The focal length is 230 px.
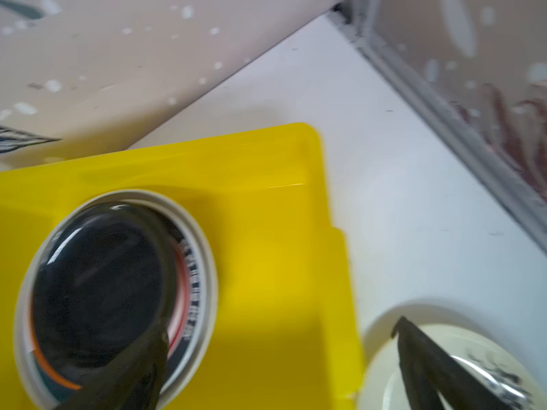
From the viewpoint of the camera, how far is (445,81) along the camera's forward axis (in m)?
0.277

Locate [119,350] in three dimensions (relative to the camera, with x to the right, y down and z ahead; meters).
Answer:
(-0.139, 0.123, 0.218)

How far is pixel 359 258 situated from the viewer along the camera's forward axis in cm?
23.5

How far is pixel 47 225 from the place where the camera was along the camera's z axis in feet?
0.986

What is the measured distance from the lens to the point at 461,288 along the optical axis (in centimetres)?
21.1

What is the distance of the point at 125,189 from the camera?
244mm

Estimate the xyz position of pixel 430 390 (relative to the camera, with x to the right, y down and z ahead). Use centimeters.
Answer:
(5.3, 5.8, 7.5)

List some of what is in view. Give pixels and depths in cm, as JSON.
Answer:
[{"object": "dark plate", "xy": [99, 290], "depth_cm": 23.5}, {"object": "yellow plastic bin", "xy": [269, 270], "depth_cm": 24.7}, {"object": "cream plate", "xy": [379, 369], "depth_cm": 20.5}]

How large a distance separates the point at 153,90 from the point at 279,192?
0.210 m

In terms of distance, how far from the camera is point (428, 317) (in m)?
0.211

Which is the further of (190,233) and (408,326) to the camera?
(190,233)

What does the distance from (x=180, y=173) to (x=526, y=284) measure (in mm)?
334

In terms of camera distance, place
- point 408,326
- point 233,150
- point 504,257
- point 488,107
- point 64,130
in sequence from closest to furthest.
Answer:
point 408,326
point 233,150
point 504,257
point 488,107
point 64,130

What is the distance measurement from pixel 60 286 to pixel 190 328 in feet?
0.465

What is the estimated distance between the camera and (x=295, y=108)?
0.946ft

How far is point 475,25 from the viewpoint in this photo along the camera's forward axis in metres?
0.214

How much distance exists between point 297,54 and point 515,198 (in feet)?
1.033

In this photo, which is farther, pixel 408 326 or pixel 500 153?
pixel 500 153
